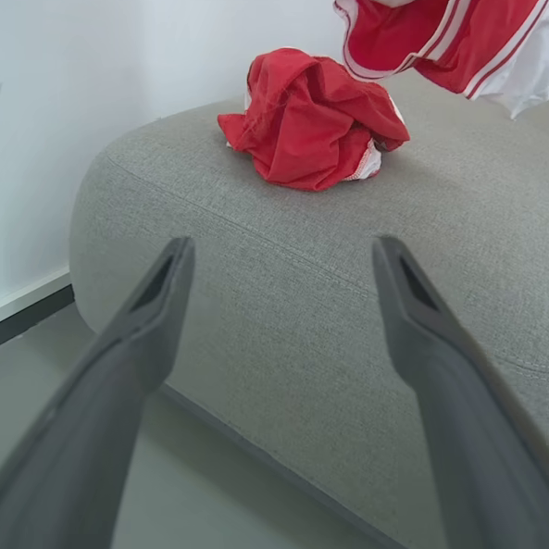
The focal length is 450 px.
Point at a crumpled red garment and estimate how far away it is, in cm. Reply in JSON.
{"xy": [313, 118], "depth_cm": 40.4}
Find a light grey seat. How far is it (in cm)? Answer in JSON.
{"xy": [336, 280], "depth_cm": 37.8}
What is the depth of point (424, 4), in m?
0.372
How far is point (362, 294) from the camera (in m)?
0.369
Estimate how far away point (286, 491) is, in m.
0.530
